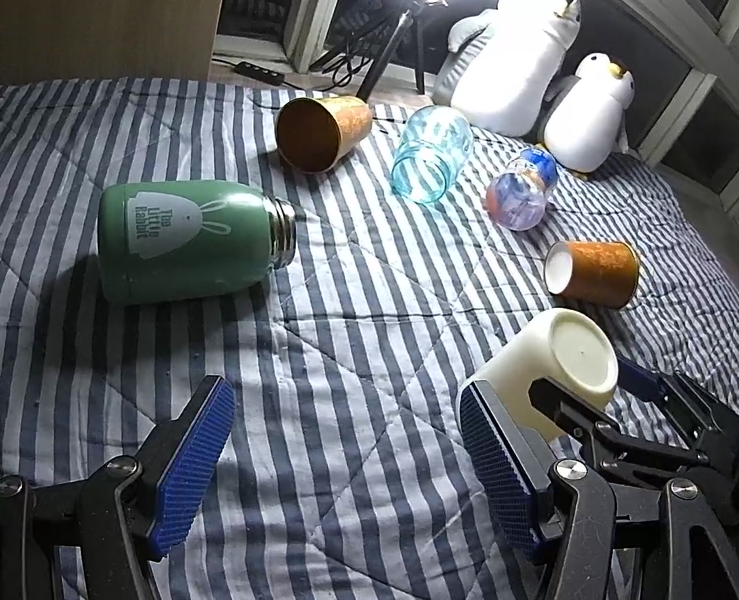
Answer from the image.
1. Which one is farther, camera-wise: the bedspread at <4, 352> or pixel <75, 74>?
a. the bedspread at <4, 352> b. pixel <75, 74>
b
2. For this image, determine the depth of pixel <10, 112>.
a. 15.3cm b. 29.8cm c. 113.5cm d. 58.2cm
b
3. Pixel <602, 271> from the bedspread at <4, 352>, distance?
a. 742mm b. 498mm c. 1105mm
b
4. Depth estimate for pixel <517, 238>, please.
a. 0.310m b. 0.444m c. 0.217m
b
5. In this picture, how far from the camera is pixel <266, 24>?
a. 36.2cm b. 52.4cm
b
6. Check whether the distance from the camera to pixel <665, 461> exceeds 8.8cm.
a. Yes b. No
a
